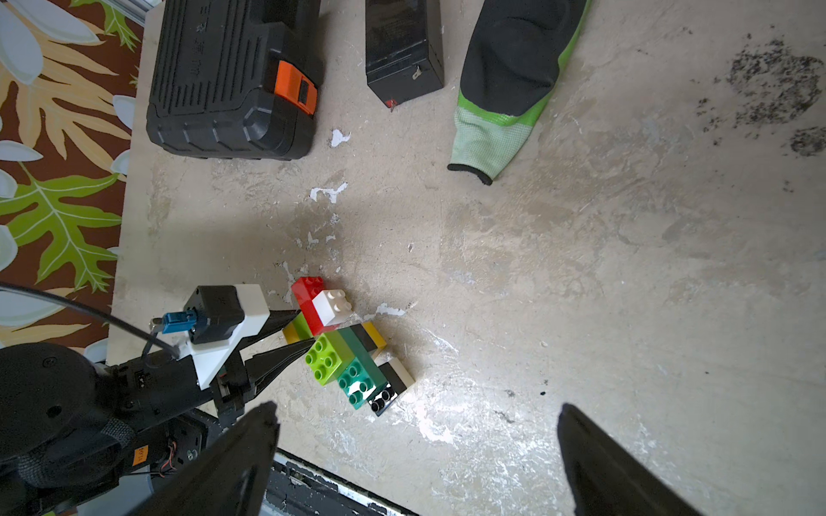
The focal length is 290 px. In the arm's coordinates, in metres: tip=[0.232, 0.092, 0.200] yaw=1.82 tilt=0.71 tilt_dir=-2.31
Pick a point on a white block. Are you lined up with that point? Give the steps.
White block: pixel (334, 308)
Spot straight below the gripper: (503, 339)
Error right in the image ≈ -0.173 m
Error up in the image ≈ 0.023 m
Image right, in the arm's axes = (cos(yaw), sin(yaw)) = (cos(1.82), sin(1.82)) = (-0.247, 0.969)
Image up, in the arm's axes = (-sin(yaw), cos(yaw)) = (-0.969, -0.247)
Move = error right × image right + error up × image up = -0.173 × (-0.247, 0.969) + 0.023 × (-0.969, -0.247) = (0.020, -0.173) m
New position = tip + move = (0.232, 0.092) + (0.020, -0.173) = (0.252, -0.081) m
Length of the move = √(0.020² + (-0.173)²) = 0.174 m
Lined up (within 0.02 m)? 0.174 ≥ 0.02, so no
